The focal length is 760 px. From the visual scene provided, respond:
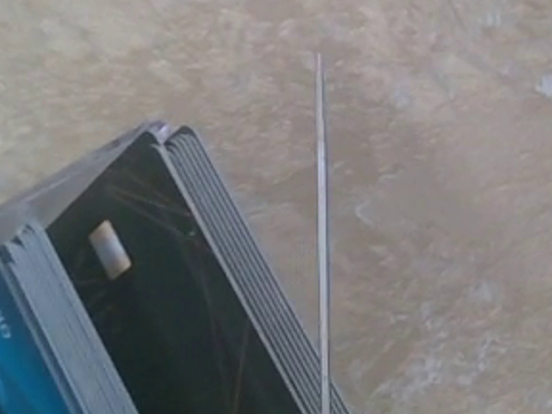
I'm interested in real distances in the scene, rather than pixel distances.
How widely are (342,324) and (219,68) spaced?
84mm

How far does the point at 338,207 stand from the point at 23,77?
0.324 ft

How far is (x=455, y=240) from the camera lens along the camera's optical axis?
0.717 feet

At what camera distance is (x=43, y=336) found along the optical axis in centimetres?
14.5

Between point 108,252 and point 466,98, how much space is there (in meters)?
0.125

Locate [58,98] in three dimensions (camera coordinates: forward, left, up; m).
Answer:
(0.222, 0.063, 0.031)

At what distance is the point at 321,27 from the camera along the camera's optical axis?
9.02 inches

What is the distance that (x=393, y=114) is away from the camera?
22.5 centimetres

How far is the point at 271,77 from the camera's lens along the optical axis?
226mm

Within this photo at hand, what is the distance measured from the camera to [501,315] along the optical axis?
0.215 metres

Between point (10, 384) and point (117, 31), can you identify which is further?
point (117, 31)

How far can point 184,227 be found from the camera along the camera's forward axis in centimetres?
14.3

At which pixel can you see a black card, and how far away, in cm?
[181, 307], 14.5 cm

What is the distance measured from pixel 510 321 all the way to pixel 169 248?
11.5 centimetres

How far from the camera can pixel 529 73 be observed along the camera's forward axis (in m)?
0.229

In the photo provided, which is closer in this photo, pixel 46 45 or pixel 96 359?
pixel 96 359

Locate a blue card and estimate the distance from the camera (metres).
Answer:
(8, 384), 0.151 metres

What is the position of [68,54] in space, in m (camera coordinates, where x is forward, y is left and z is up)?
(0.225, 0.061, 0.045)
